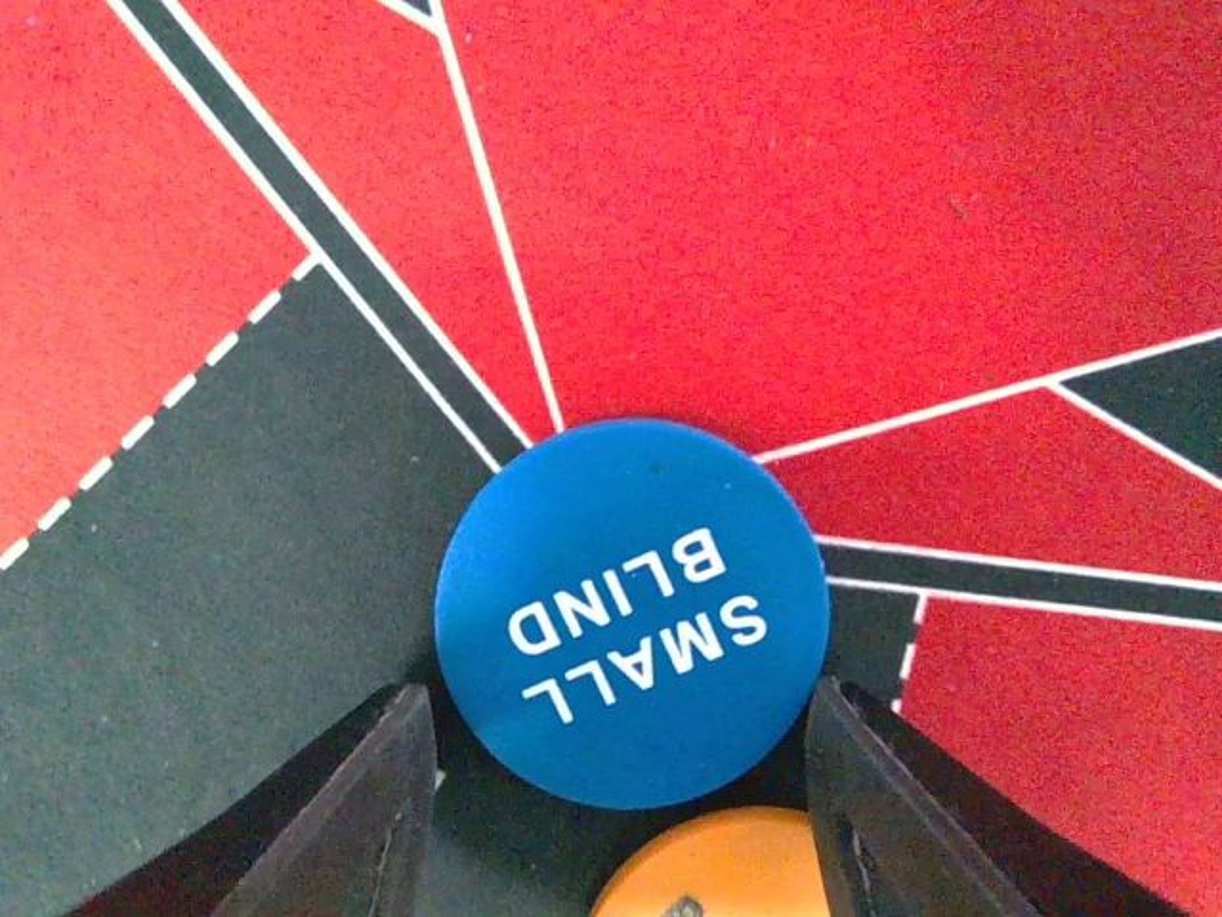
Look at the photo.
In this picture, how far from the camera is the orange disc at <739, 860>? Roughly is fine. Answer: About 0.09m
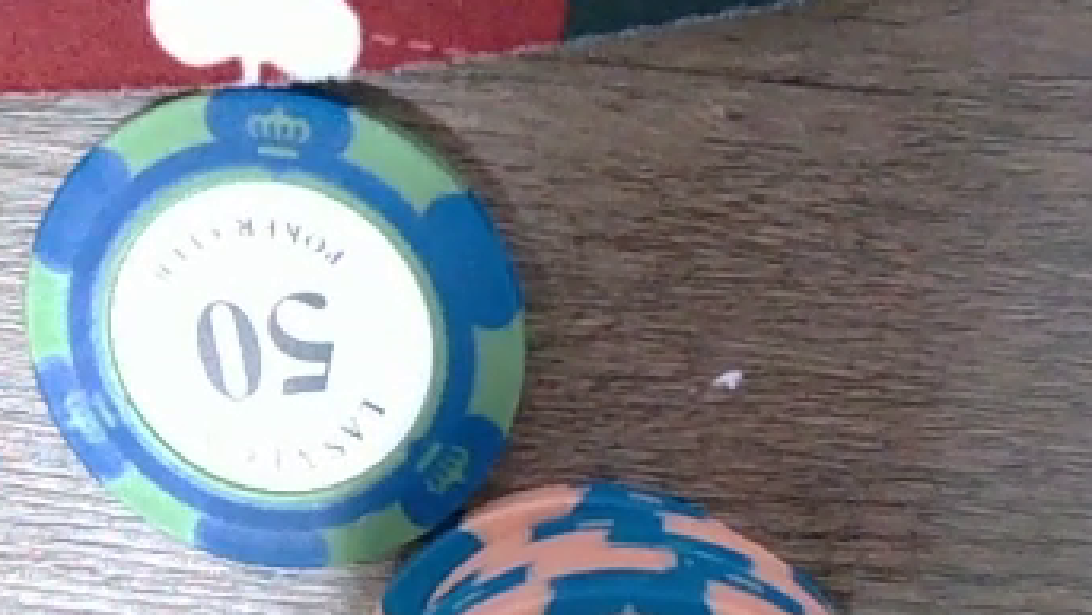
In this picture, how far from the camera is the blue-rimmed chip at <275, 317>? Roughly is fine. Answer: About 0.10m
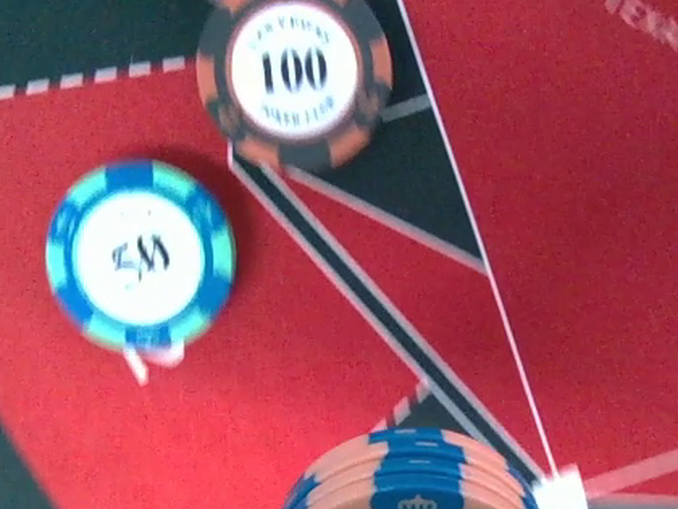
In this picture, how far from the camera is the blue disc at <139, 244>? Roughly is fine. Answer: About 0.13m
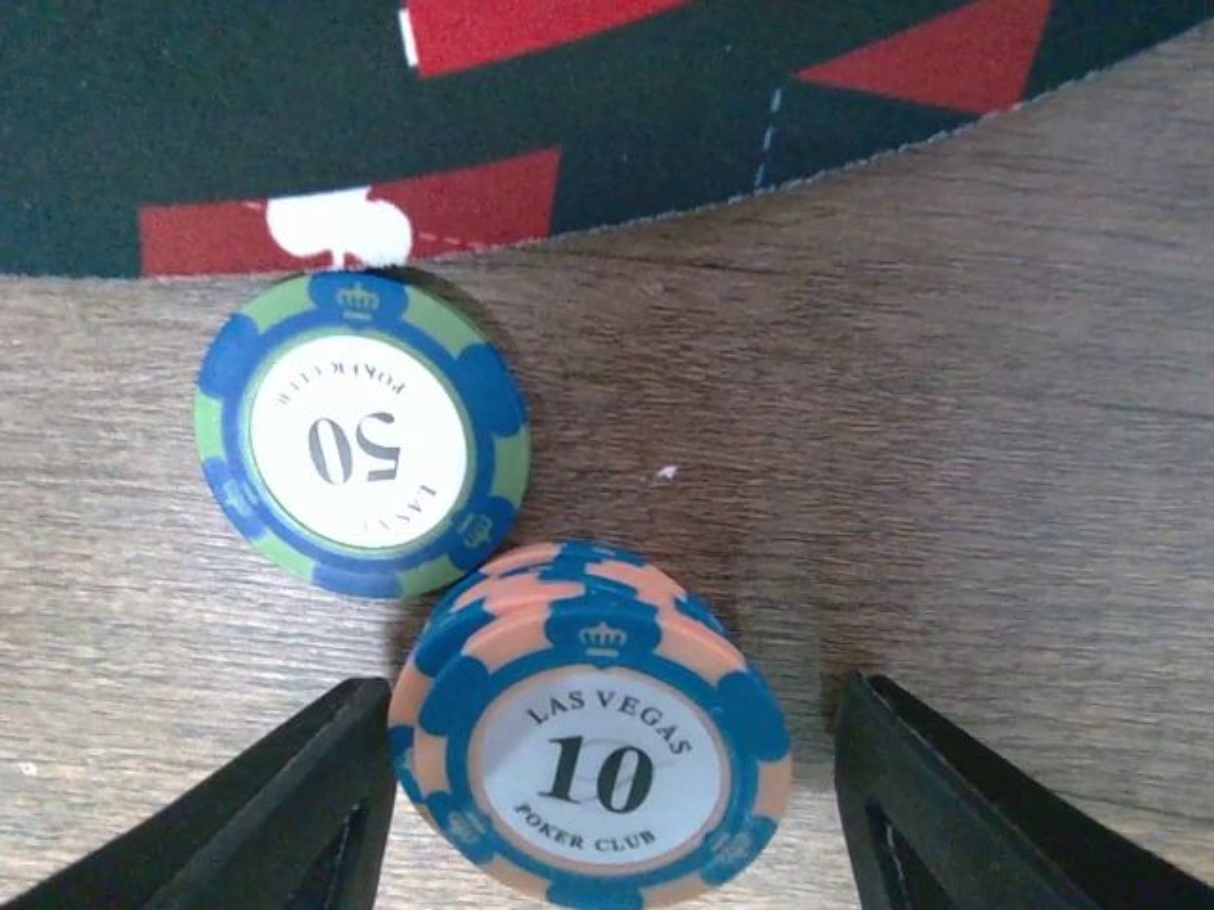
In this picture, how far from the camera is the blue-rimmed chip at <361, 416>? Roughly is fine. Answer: About 0.08m
